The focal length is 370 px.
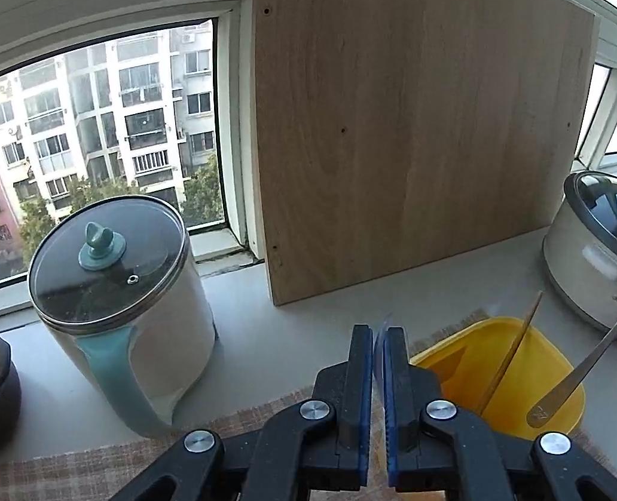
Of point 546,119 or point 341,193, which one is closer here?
point 341,193

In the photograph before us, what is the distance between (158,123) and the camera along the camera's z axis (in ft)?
1.32

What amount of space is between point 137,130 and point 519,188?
0.55m

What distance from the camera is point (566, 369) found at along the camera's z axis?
0.22 metres

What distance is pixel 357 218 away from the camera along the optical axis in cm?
42.4

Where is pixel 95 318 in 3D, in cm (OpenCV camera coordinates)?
(-16.4, 5.1, 24.3)

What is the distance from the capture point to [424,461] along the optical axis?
6.2cm

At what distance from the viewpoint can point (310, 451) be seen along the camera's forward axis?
0.07 meters

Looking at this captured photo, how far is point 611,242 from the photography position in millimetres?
331

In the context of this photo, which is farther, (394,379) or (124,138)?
(124,138)

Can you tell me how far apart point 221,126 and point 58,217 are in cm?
25.7

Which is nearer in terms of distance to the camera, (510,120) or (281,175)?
(281,175)

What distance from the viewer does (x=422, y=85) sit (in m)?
0.36

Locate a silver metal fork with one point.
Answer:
[607, 339]

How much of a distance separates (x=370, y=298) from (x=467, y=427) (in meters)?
0.40

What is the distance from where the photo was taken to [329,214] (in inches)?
16.09

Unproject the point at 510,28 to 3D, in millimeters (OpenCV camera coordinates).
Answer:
(239, -281, 346)

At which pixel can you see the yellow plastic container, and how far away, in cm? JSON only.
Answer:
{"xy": [547, 375], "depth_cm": 23.9}

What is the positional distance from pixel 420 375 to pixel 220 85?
1.241 ft
